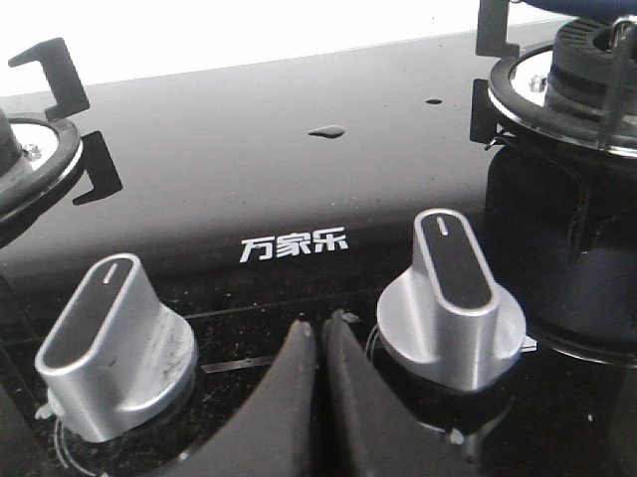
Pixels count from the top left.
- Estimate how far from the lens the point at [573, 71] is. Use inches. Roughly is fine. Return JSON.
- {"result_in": 11}
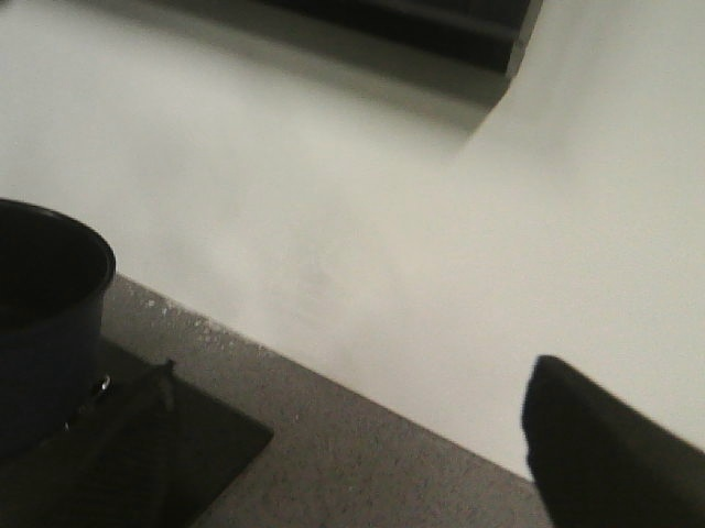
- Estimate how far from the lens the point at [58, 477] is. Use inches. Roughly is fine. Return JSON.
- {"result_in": 3}
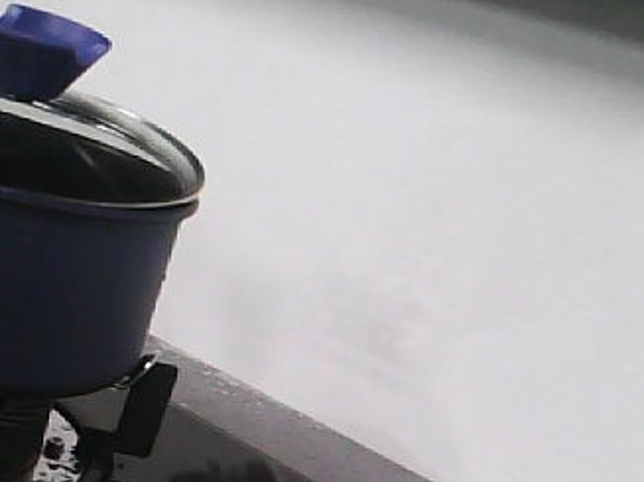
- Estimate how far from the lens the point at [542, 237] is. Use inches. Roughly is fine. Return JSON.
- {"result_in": 22}
